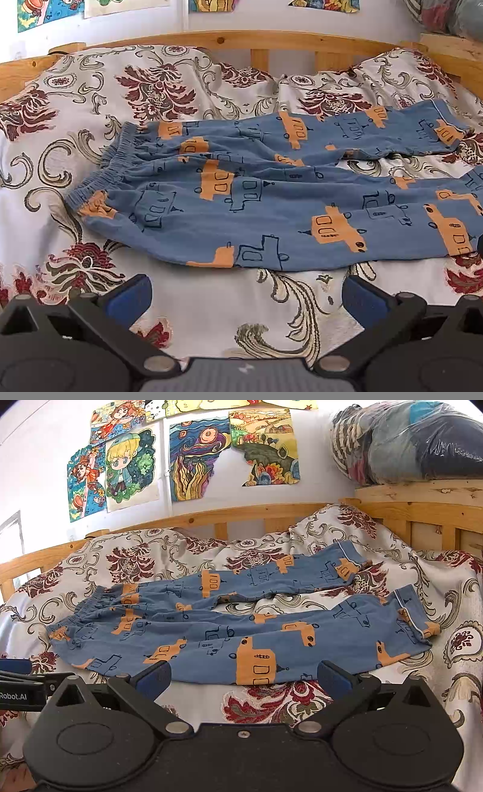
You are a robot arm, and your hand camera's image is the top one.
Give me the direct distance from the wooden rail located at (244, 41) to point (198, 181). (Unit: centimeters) about 56.0 centimeters
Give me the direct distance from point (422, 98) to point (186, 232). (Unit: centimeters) about 60.0 centimeters
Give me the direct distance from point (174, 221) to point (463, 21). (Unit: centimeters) about 85.2 centimeters
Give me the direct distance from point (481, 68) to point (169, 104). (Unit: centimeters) about 78.1 centimeters
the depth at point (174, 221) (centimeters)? about 27.0 centimeters
